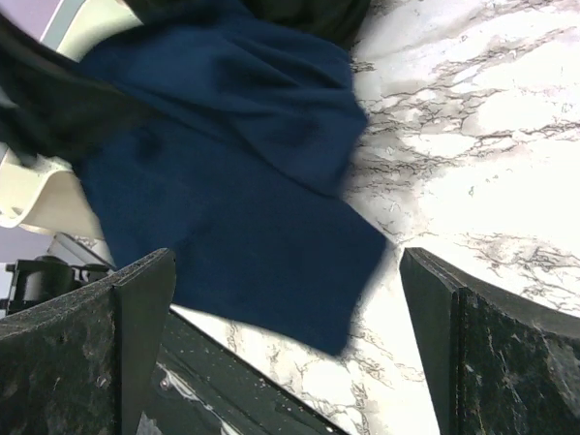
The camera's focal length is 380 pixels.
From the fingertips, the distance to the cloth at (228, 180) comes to 18.0 centimetres.
